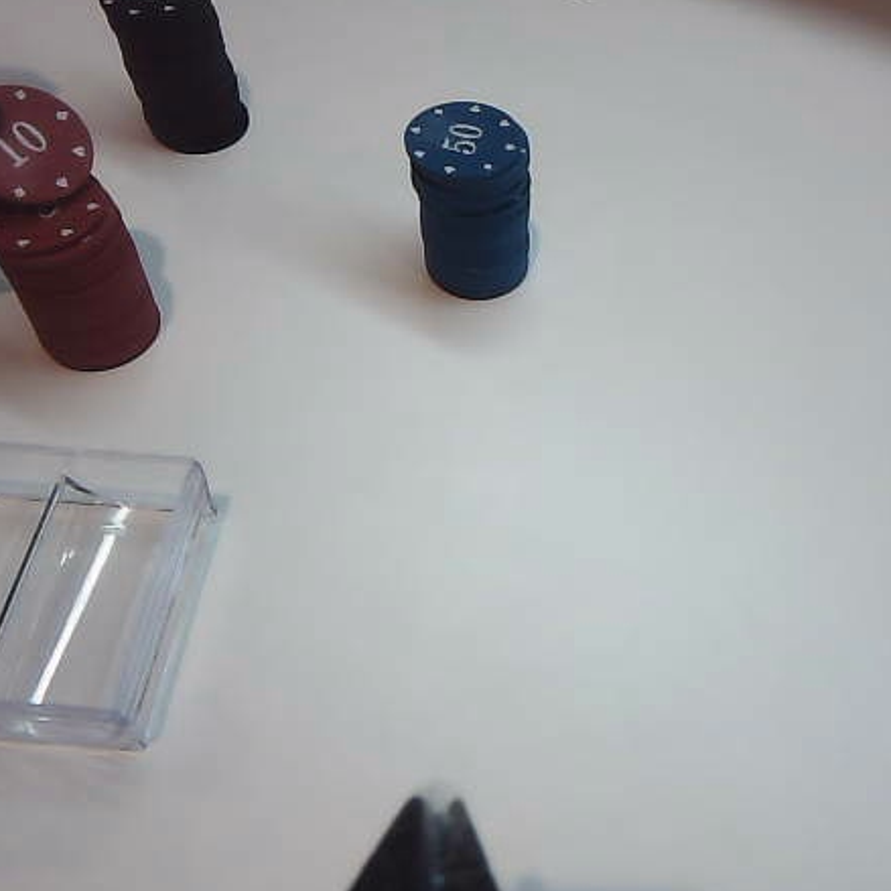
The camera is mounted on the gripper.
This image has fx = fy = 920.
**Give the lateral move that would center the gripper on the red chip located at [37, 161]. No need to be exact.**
14 centimeters to the left.

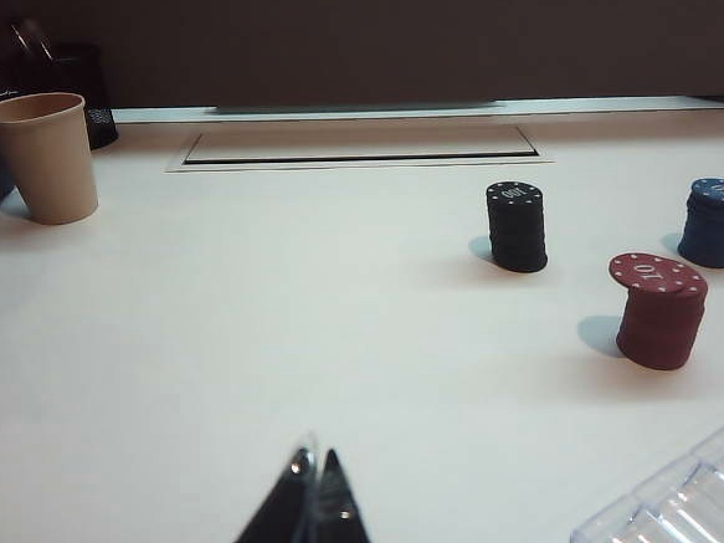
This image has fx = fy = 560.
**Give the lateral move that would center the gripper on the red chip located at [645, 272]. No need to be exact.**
16 centimeters to the right.

